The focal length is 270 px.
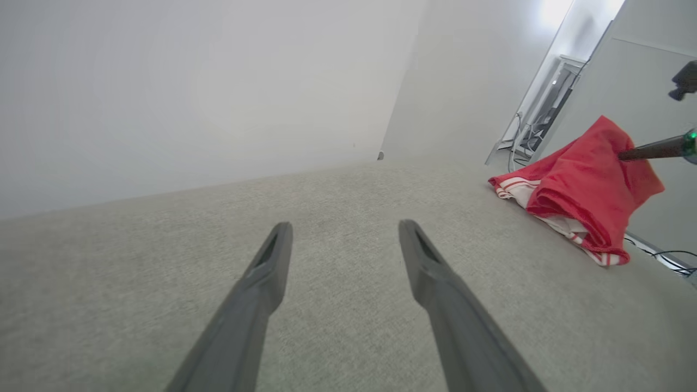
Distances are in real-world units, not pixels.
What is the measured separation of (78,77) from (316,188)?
0.274m

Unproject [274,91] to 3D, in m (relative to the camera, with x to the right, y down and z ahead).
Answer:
(-0.111, -0.151, 0.422)

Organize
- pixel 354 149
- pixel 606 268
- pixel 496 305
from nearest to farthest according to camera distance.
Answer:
pixel 496 305, pixel 606 268, pixel 354 149

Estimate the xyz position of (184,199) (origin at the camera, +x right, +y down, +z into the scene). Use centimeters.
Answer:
(-14.2, 1.2, 23.4)

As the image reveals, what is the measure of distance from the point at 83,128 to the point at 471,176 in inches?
20.22

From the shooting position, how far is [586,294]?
23.3 centimetres

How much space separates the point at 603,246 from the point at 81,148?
0.626 m

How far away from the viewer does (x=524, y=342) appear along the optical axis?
17.7 centimetres

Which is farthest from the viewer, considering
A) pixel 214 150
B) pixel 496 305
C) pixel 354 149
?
pixel 354 149

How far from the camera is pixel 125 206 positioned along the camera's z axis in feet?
0.700

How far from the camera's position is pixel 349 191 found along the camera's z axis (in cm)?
29.3

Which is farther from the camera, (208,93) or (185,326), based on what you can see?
(208,93)

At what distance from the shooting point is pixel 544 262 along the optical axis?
0.843 feet

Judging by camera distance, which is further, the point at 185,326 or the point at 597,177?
the point at 597,177

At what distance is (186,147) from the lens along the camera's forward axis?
378 millimetres

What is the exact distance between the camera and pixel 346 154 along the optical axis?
60.0cm

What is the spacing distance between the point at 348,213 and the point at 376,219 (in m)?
0.027

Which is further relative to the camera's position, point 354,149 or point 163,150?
point 354,149

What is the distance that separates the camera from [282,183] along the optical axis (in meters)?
0.290

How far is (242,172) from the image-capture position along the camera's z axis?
0.455 metres

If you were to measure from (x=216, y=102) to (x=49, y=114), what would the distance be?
0.576 feet

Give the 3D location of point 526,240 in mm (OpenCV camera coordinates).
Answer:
(197, 59, 284)

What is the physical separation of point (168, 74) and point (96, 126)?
0.101 metres
